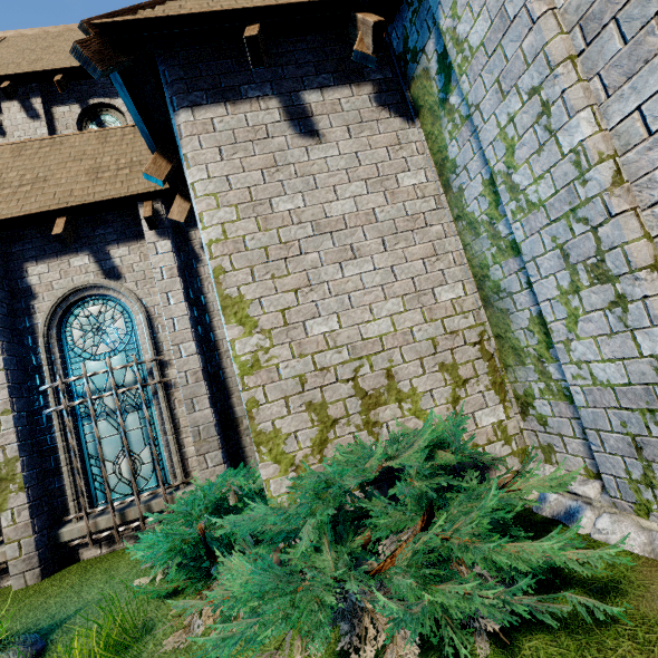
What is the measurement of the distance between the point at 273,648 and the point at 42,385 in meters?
5.91

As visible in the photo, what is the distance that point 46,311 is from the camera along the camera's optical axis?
637 cm

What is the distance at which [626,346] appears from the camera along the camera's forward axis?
248 centimetres

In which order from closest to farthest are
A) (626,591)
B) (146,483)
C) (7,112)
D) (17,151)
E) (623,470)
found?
1. (626,591)
2. (623,470)
3. (146,483)
4. (17,151)
5. (7,112)

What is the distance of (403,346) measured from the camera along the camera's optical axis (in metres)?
4.13

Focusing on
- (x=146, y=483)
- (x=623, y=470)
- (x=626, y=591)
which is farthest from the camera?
(x=146, y=483)

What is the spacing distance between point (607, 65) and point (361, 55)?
112 inches

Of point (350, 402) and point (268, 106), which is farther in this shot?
point (268, 106)

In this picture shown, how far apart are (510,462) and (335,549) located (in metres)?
2.58

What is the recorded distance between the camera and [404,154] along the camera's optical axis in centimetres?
456

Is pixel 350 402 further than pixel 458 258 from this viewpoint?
No

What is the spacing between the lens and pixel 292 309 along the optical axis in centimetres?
403

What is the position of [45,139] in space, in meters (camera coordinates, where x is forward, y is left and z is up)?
(8.51, 6.73, 4.48)

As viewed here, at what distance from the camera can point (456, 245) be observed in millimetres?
4436

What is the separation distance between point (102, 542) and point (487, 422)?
6479 millimetres

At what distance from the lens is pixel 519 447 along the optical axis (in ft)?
13.5

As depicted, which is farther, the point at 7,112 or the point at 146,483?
the point at 7,112

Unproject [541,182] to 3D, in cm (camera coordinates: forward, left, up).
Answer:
(282, -167, 115)

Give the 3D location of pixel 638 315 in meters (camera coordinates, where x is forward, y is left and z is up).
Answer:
(2.35, -2.03, 0.09)

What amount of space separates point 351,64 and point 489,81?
92.3 inches

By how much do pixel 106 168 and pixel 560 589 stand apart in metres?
9.34

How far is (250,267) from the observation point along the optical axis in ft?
13.3

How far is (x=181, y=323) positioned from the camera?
20.8 ft
